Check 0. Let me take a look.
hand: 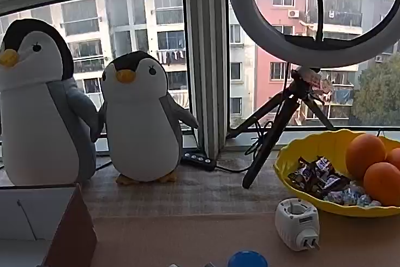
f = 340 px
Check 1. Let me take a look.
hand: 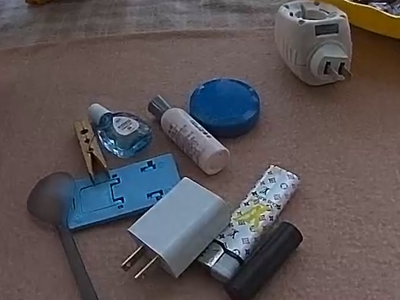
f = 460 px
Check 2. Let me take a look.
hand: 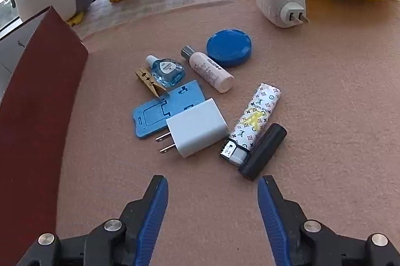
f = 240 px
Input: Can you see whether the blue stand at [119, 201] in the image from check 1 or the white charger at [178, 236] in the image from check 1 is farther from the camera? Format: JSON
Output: {"value": "blue stand"}
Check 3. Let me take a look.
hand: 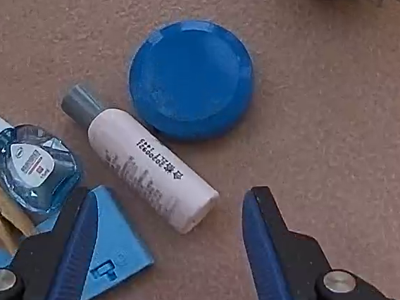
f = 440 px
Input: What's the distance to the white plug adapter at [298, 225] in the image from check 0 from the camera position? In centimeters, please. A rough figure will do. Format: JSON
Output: {"value_cm": 41}
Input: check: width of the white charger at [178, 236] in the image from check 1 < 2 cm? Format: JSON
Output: {"value": false}
